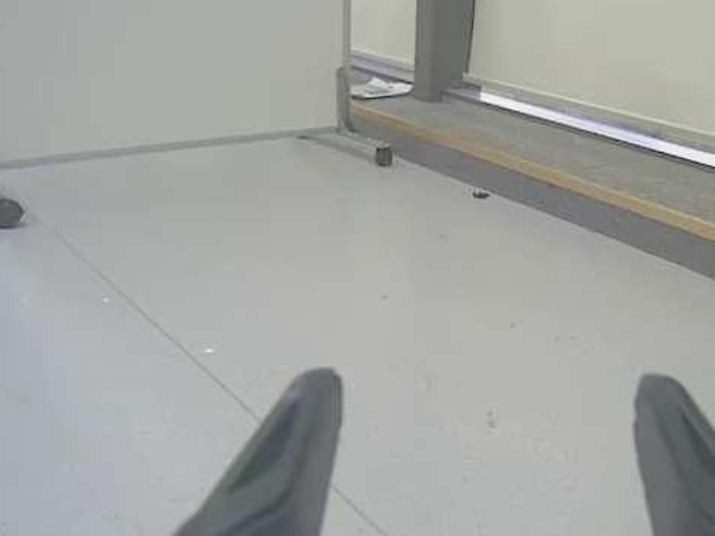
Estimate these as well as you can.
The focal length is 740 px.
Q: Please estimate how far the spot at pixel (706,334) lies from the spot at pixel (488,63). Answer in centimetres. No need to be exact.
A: Roughly 132 cm.
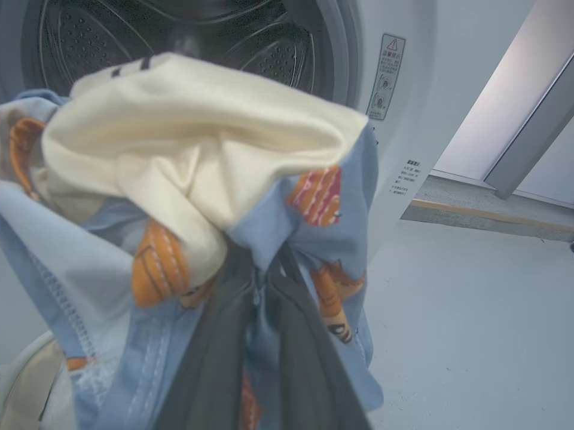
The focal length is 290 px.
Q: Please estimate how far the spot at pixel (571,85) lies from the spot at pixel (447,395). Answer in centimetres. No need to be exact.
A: Roughly 138 cm.
